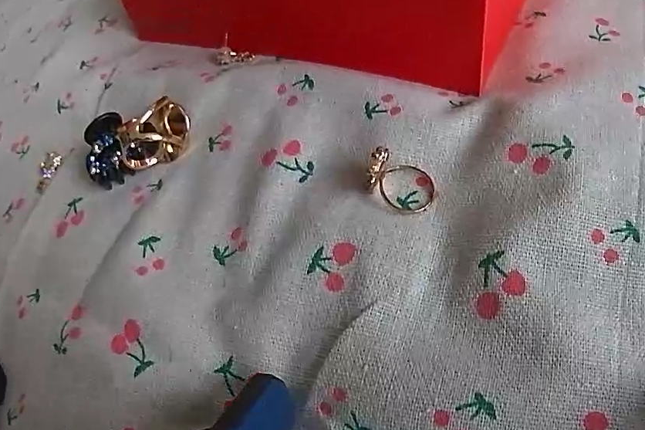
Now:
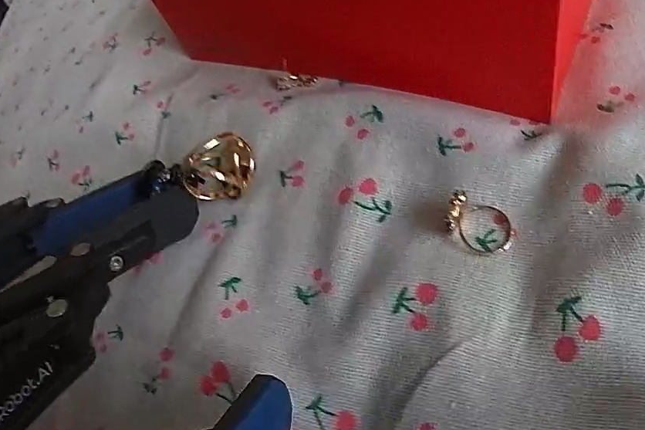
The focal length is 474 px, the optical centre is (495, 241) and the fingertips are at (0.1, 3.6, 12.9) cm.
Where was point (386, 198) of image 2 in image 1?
[309, 158]
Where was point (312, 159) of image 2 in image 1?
[241, 124]
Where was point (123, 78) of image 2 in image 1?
[73, 53]
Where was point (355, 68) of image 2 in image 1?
[292, 45]
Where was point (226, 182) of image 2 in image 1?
[158, 141]
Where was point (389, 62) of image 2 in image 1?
[324, 37]
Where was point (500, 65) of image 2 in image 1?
[431, 32]
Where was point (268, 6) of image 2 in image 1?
out of view
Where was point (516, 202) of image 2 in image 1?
[440, 164]
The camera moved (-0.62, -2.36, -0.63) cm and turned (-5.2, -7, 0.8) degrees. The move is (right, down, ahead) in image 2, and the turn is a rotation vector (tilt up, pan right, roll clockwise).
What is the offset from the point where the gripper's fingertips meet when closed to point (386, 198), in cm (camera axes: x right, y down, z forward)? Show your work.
Same point in image 1: (309, 158)
Lens distortion: significant, but it mostly cancels in the depth
Without the rotation = (309, 158) rotated by (5.2, 7, -0.8) degrees = (369, 119)
Disparity in y = 119 - 198 = -79 px
Pixels from centre = 119 - 241 = -122 px
Depth = (focal length · move down - pixels from centre · move ahead) / disparity = (474 · (-2.36) - (-122) · (-0.63)) / (-79) = (-1118.64 - 76.86) / (-79) = -1195.5 / (-79) = 15.1 cm
Right of the camera = (x - centre x) · depth / focal length = (386 - 495) · 15.1 / 474 = -3.5 cm
Down from the camera = (y - centre y) · depth / focal length = (198 - 241) · 15.1 / 474 = -1.4 cm
Offset = (right, down, depth) - fingertips = (-3.5, -1.4, 15.1) - (0.1, 3.6, 12.9) = (-3.6, -5.0, 2.2) cm
Would the fingertips close on that exact spot? no
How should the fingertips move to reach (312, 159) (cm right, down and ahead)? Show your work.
Same point in image 1: (241, 124)
Lens distortion: too large to triangulate
Depth by eye ≈ 15.6 cm
Right of the camera ≈ -6.4 cm
Down from the camera ≈ -2.9 cm
Offset = (right, down, depth) - fingertips = (-6.4, -2.9, 15.6) - (0.1, 3.6, 12.9) = (-6.5, -6.5, 2.7) cm
Would the fingertips close on that exact spot? no
